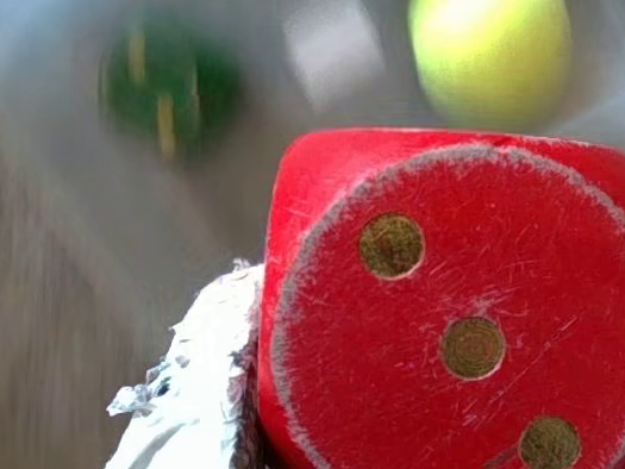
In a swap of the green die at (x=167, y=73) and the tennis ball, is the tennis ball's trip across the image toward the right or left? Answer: Left.
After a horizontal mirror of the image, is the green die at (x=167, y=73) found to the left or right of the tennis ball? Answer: Right.
